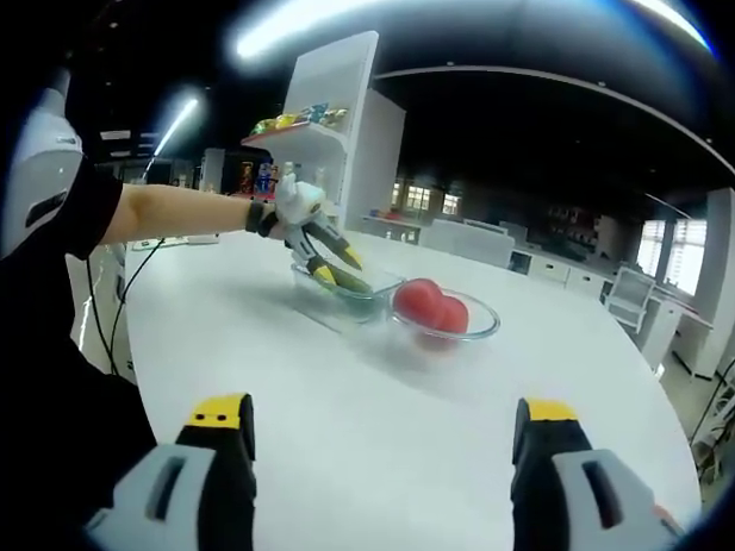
> Find the distance between the bowl located at (x=472, y=326) and point (x=210, y=407). Report lengths in cm.
35.5 cm
> Find the distance between point (x=392, y=188) and the tomatoes located at (x=430, y=305). Report lengths in cm.
378.6 cm
> Find the distance between the dish located at (x=347, y=305) and point (x=324, y=404). Report lengths in cm.
19.0 cm
